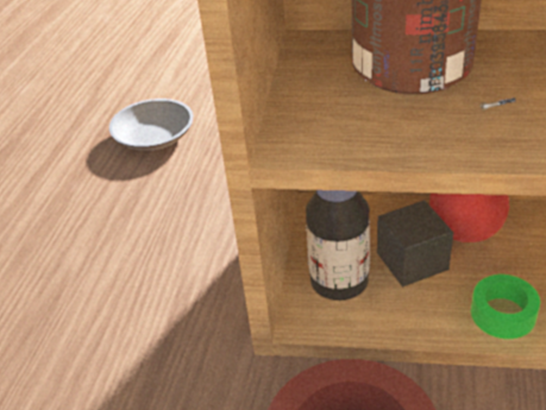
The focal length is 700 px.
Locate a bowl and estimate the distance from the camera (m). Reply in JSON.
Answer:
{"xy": [151, 124], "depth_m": 0.802}

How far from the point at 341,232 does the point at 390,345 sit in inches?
3.73

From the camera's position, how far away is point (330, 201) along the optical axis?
1.677 feet

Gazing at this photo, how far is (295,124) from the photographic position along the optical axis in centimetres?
46.1

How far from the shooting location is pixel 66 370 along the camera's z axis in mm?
555

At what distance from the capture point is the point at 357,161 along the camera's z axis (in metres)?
0.43

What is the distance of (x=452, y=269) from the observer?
58.0cm

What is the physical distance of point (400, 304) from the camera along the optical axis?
0.56m

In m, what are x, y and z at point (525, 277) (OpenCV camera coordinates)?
(0.206, 0.059, 0.566)

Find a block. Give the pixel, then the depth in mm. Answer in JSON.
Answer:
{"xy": [414, 243], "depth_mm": 544}

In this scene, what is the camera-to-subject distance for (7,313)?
606 millimetres

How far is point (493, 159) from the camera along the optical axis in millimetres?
416

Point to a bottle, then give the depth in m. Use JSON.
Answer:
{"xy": [338, 243], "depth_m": 0.522}

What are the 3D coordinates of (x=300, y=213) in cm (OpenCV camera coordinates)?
(2.6, 0.8, 65.0)
